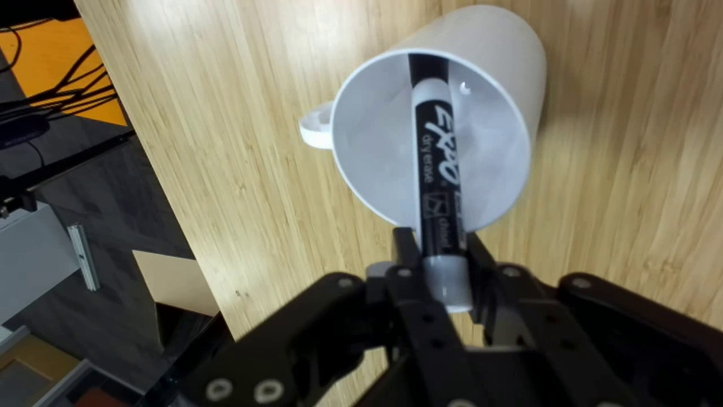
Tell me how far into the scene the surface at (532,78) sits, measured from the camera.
15.3 centimeters
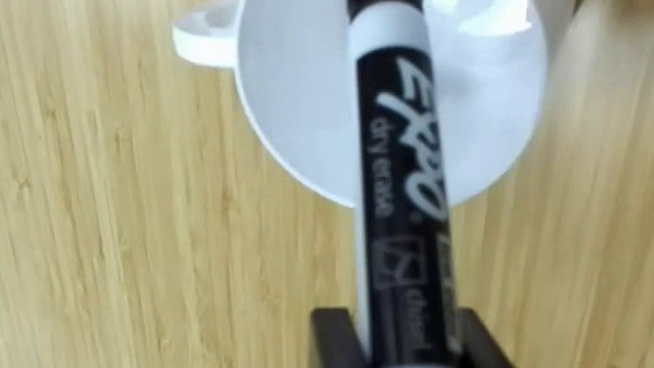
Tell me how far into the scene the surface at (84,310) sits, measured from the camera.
38.9 centimeters
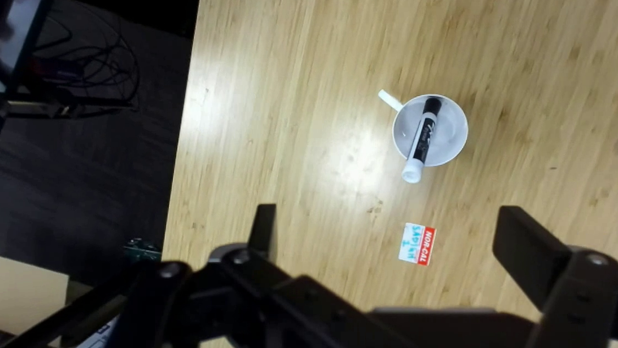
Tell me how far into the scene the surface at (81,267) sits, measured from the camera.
154.7 centimeters
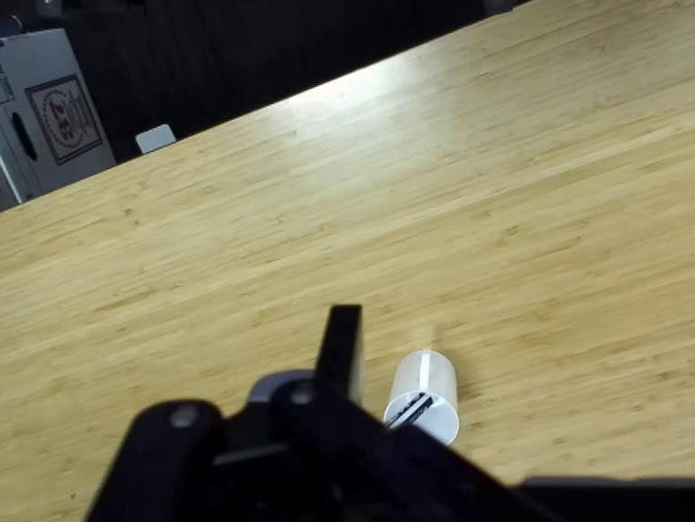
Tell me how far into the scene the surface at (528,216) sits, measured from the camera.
63.3 centimeters
